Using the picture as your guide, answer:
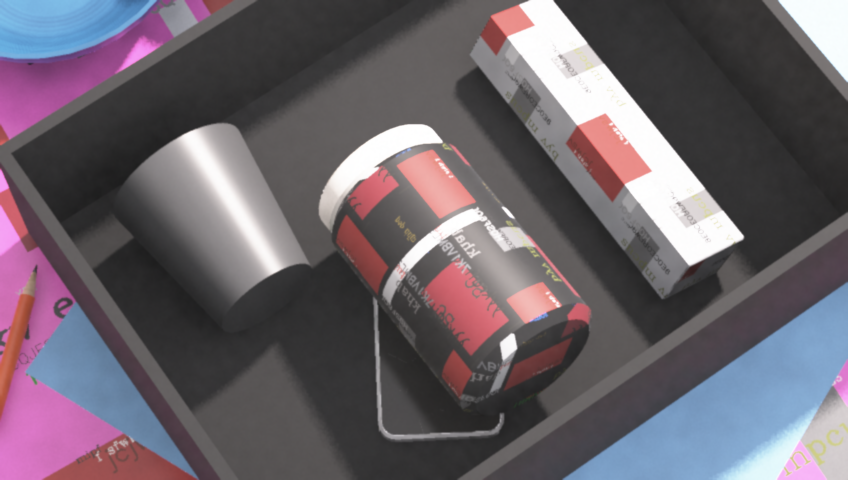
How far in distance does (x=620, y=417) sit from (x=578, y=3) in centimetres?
28.0

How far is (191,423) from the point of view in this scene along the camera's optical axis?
121.5 centimetres

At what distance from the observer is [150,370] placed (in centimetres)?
122.5

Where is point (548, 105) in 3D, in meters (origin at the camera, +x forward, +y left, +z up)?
(1.360, -0.071, 0.077)

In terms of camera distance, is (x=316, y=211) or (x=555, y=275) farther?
(x=316, y=211)

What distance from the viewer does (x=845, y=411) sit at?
1.341m

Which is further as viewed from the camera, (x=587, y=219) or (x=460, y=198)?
(x=587, y=219)

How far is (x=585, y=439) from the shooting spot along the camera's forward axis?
1278mm

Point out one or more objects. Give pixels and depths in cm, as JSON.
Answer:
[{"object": "jar", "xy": [454, 270], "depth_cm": 125.9}]

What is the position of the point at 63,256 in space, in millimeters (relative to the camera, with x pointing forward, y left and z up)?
(1263, 192, -9)

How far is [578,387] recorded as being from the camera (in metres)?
1.343

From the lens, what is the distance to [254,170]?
132.7 centimetres

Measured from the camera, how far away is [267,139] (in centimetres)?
140.0

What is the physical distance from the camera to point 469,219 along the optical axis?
1274mm

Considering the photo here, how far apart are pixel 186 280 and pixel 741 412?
12.66 inches

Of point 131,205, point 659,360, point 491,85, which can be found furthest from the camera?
point 491,85

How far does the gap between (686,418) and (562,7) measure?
26.6 cm

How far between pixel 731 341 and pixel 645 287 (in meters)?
0.079
